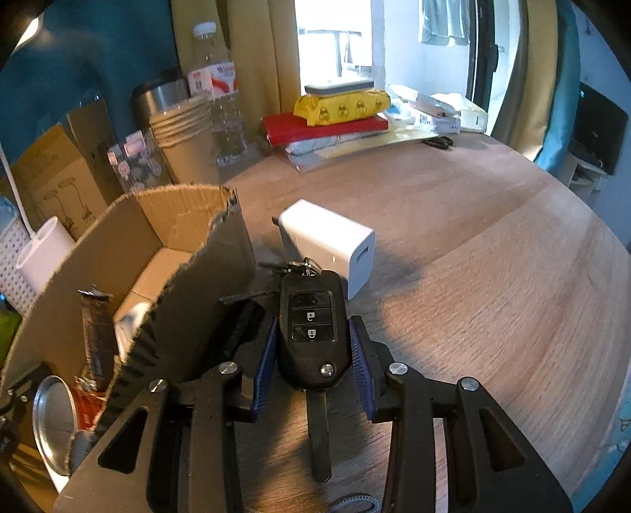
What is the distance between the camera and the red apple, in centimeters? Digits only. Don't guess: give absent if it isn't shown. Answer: absent
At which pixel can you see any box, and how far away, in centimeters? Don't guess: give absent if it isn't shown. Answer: (189, 284), 10.2 cm
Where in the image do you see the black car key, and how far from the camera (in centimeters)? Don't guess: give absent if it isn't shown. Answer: (310, 312), 11.8 cm
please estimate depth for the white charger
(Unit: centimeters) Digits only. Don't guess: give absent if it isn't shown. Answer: 13.2
